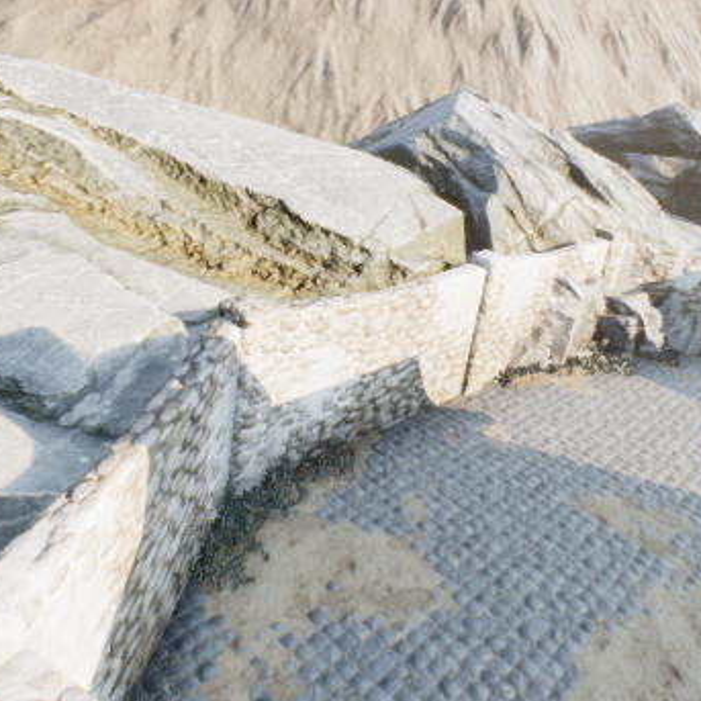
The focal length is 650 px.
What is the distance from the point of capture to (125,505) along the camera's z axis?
641 cm

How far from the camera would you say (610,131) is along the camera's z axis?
32285mm

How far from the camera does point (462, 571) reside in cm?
1000

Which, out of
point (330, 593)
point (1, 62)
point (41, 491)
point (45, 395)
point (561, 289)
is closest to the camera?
point (41, 491)

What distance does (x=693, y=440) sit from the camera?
14.5m

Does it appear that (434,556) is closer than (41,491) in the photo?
No

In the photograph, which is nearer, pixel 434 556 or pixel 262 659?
pixel 262 659

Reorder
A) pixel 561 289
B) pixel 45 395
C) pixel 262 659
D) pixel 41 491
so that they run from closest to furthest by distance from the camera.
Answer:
pixel 41 491, pixel 45 395, pixel 262 659, pixel 561 289

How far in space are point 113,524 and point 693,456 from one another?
478 inches

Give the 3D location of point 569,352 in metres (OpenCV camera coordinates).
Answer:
(5.87, -0.02, 17.24)

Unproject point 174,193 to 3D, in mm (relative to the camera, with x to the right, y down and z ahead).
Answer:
(-3657, -3364, 13694)

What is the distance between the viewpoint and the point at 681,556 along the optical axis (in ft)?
35.7

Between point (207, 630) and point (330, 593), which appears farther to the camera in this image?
point (330, 593)

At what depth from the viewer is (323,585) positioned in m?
9.45

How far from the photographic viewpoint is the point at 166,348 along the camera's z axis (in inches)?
345

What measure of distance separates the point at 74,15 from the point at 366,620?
1933 inches

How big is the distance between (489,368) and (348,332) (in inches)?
218

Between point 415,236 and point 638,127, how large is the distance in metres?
21.9

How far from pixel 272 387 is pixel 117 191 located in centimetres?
563

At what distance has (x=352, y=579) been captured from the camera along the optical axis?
378 inches

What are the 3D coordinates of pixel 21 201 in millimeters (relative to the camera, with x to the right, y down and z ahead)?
(-5529, -2584, 11228)

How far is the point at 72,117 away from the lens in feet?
43.2

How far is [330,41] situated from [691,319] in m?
35.4
